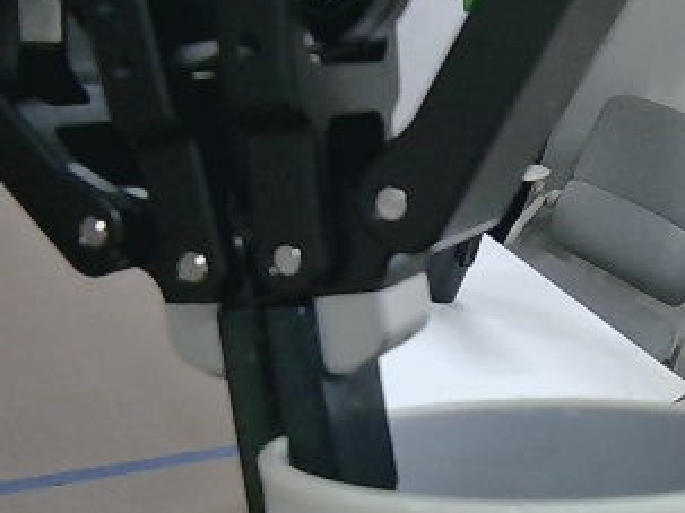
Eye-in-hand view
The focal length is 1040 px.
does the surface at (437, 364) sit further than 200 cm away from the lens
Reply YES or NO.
NO.
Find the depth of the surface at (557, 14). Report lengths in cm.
13.8 cm or so.
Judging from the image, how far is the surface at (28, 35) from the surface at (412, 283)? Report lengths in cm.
roughly 8.0 cm
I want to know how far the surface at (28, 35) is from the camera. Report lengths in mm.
About 190 mm from the camera.
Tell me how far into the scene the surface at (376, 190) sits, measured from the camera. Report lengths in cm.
15.7 cm, roughly.
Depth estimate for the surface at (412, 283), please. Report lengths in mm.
Approximately 173 mm.
